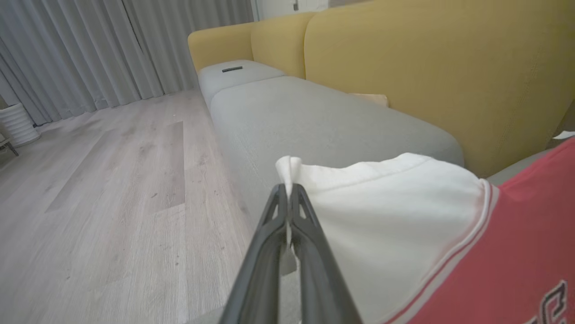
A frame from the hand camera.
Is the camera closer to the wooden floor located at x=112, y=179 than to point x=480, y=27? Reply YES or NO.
NO

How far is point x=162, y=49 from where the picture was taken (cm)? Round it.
Somewhere near 279 cm.

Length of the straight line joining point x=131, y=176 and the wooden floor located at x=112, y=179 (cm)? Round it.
~12 cm

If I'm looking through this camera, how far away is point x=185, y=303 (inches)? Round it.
Looks like 25 in.

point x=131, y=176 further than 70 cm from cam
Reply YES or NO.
YES

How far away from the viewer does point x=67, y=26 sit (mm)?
2326 mm.

